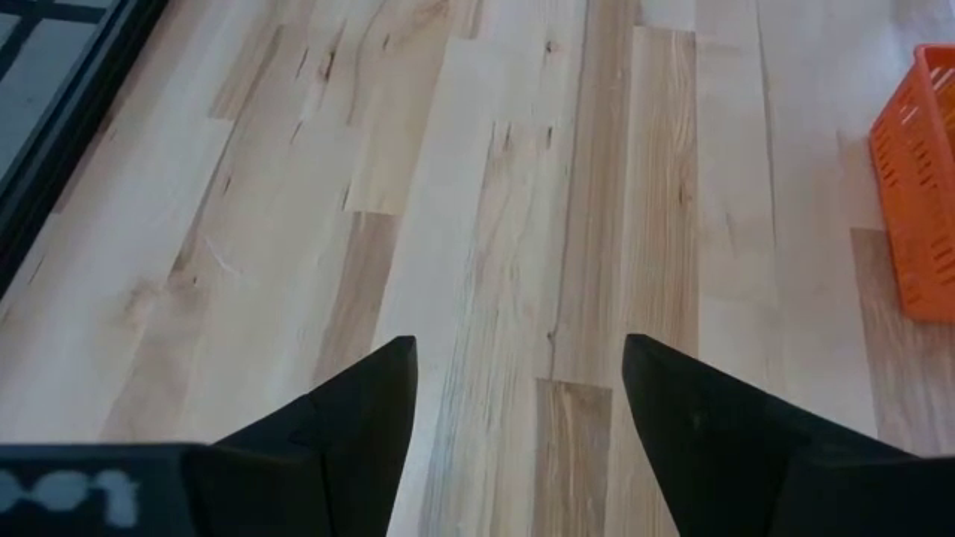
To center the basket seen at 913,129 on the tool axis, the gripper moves 22.6 centimeters right and 4.0 centimeters up.
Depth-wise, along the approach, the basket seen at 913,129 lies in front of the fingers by 17.7 centimeters.
